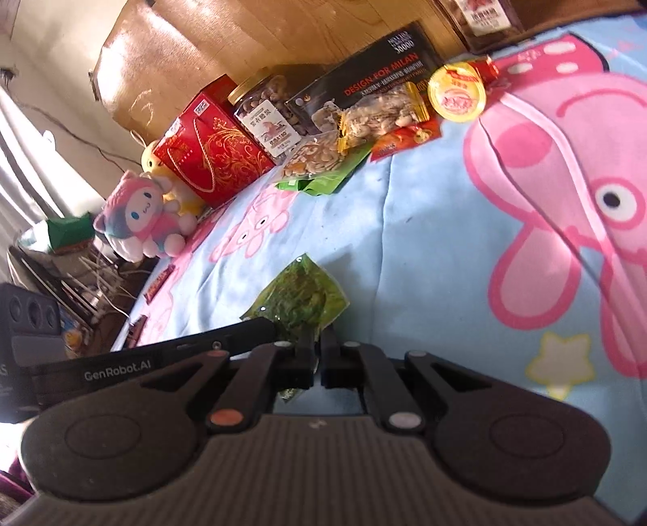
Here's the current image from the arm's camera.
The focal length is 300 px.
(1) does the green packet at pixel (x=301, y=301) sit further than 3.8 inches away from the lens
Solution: Yes
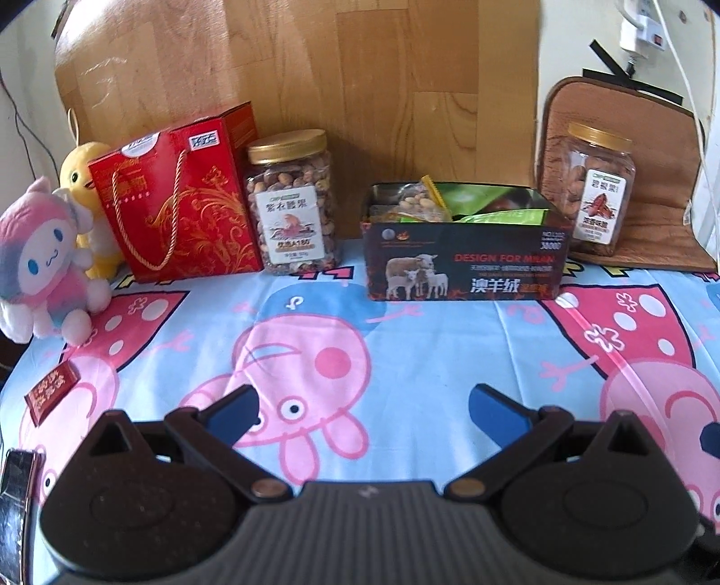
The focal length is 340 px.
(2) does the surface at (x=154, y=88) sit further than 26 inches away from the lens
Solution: No
